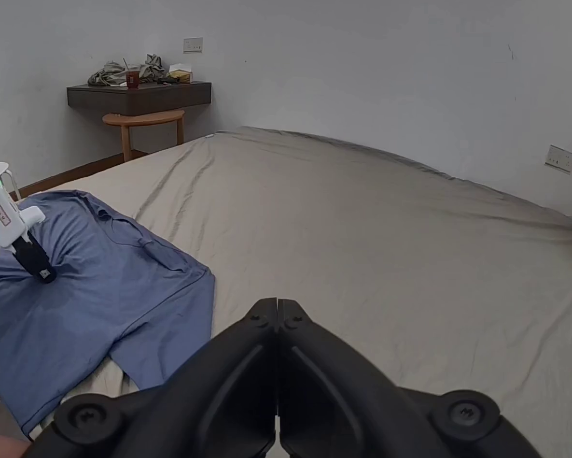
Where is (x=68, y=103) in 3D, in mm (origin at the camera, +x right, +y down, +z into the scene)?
(-1597, -852, 1431)

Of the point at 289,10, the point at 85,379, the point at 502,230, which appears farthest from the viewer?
the point at 289,10

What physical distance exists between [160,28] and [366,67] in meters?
1.509

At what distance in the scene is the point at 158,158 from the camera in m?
0.973

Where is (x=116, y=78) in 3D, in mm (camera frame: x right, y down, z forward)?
(-1034, -873, 1273)

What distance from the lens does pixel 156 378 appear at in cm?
30.9

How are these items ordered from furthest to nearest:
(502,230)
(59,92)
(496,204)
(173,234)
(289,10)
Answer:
(59,92), (289,10), (496,204), (502,230), (173,234)

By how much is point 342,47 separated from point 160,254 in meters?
1.211

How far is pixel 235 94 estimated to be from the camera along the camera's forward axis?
1479mm

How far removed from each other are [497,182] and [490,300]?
888 mm

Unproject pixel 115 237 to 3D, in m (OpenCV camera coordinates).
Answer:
(-0.377, 0.031, 0.535)

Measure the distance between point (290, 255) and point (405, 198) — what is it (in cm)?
51.7

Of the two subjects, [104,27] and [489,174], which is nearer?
[489,174]

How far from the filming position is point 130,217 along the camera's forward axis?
0.605m

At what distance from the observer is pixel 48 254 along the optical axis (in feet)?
1.468

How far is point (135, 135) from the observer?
6.477 feet

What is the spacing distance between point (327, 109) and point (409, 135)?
431 millimetres

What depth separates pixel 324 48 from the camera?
1.141 metres

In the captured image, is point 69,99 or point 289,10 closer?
point 289,10

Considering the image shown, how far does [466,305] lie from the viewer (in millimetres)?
477

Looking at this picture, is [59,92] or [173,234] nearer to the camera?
[173,234]

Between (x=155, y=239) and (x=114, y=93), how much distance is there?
3.620ft

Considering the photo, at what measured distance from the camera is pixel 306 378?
0.254ft
